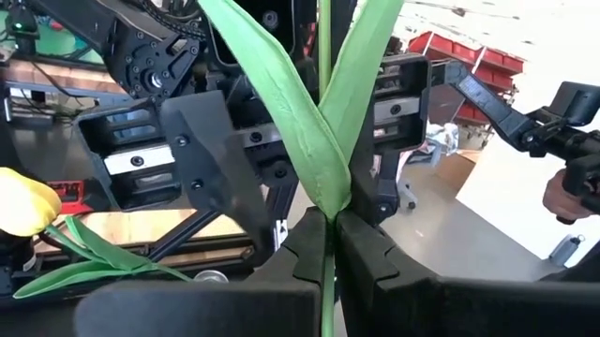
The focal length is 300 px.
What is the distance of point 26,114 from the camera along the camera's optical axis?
2043 mm

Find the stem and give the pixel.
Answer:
[327, 271]

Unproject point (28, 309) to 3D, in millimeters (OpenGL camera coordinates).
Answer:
(-354, -179, -390)

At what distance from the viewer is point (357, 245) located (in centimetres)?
7.5

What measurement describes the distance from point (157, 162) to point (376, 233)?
13.1cm

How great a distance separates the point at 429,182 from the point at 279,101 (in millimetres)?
3728

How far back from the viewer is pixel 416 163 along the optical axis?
2.62 metres

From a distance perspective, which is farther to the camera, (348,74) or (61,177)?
(61,177)

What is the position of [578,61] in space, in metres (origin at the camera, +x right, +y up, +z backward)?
(2.846, 1.130, -3.091)

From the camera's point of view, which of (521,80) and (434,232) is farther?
(521,80)

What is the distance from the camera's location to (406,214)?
267.3cm

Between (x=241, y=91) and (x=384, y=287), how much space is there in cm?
13.5

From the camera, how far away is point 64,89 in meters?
1.16

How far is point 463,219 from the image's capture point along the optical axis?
9.651 feet

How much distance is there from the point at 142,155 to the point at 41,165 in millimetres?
2046

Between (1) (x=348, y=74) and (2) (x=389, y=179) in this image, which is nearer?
(1) (x=348, y=74)

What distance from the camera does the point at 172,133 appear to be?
143 millimetres

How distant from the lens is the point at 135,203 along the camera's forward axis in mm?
165
